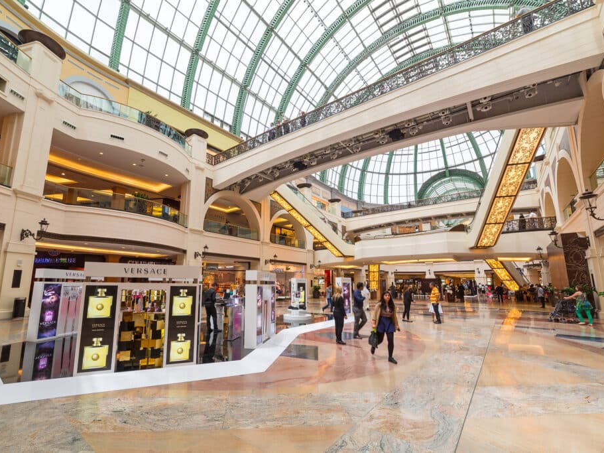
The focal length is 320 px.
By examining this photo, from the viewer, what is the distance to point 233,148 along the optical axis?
21.4 m

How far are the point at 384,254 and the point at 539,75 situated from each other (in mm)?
16005

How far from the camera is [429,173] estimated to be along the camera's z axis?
52613 millimetres

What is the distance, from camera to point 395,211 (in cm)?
3693

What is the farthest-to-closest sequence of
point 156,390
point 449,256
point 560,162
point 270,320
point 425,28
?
point 425,28, point 449,256, point 560,162, point 270,320, point 156,390

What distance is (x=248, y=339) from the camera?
8.24 meters

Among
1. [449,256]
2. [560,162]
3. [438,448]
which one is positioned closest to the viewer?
[438,448]

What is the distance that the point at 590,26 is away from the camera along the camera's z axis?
30.4 feet

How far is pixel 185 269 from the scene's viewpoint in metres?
6.82

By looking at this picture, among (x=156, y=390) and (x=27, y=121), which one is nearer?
(x=156, y=390)

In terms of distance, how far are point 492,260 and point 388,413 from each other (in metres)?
25.8

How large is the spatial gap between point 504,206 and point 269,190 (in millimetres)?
14563

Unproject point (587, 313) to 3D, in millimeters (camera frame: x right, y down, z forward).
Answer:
(9925, 3027, 11374)

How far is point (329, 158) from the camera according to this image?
18.5 metres

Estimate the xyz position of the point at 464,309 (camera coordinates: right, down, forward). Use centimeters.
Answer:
(992, 507, 1978)

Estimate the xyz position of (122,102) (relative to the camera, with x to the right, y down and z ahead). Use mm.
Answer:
(-11523, -7942, 20085)

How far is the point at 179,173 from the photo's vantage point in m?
19.2

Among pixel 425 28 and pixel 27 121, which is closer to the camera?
pixel 27 121

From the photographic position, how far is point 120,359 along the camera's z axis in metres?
6.60

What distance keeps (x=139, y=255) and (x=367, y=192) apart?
3943cm

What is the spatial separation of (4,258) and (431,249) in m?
23.3

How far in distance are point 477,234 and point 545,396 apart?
18102 millimetres
